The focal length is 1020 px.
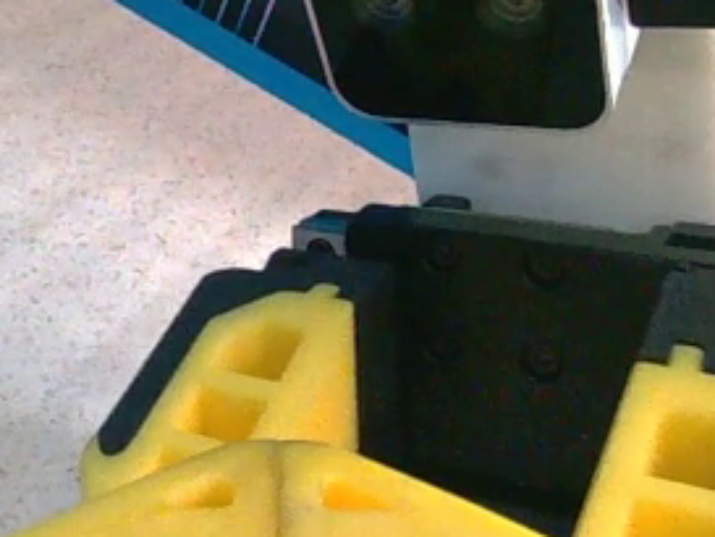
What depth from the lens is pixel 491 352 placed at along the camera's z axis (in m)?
0.162

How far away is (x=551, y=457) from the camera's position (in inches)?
6.51

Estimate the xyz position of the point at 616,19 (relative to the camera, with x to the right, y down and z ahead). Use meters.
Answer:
(0.034, -0.033, 0.133)

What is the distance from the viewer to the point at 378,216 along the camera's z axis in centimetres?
16.6

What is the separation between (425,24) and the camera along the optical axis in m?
0.141

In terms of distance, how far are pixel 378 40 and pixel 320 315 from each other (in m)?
0.040

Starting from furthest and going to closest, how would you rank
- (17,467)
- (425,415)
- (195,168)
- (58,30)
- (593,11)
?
(58,30) → (195,168) → (17,467) → (425,415) → (593,11)

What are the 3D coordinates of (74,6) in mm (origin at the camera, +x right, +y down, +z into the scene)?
(-208, -192, 719)

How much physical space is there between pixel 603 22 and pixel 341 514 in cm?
7.9

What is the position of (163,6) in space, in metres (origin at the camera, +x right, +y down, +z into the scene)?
(-0.158, -0.213, 0.804)

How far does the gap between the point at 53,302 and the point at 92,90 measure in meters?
0.202

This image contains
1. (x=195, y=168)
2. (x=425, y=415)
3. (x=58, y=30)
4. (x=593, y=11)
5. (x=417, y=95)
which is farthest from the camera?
(x=58, y=30)

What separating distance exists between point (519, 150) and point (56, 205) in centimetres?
43.3

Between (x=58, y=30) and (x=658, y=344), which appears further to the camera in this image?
(x=58, y=30)

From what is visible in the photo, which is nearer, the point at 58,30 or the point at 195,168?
the point at 195,168

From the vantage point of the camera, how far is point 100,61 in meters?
0.679

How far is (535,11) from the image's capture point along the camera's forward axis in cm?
13.3

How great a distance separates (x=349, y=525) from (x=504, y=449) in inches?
3.72

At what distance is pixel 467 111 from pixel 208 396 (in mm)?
55

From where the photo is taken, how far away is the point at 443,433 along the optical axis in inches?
6.76

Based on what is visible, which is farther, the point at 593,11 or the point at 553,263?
the point at 553,263

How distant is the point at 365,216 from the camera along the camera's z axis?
0.547 feet

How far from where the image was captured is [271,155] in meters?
0.674
